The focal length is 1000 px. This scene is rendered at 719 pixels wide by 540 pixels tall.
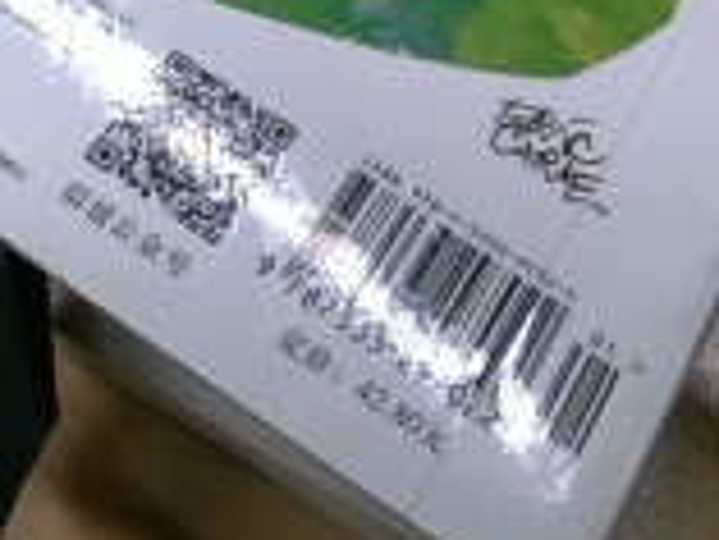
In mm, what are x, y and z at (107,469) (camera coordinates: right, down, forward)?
(-28, 22, 108)

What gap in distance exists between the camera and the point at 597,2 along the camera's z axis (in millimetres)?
96

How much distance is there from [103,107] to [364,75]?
23mm

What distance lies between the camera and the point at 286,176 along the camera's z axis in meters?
0.085

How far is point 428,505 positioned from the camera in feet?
0.260

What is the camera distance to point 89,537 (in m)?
0.105

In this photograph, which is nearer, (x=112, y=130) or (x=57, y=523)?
(x=112, y=130)

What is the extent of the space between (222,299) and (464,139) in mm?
26

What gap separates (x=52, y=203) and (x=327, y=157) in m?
0.024

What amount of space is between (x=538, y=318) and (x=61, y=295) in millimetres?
48

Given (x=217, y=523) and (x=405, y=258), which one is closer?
(x=405, y=258)

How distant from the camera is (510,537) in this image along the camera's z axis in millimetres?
85

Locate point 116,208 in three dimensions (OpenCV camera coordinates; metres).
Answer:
(-0.020, -0.005, 0.082)

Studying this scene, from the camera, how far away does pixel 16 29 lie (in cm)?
8.5

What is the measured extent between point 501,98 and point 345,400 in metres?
0.031

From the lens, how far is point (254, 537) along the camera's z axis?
0.343 ft

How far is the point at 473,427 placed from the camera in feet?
0.267

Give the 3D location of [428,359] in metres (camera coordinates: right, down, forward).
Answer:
(0.006, 0.007, 0.083)

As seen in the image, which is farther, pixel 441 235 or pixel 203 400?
pixel 203 400

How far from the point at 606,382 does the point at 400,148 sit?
26 millimetres

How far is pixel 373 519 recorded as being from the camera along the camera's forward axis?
10.2cm
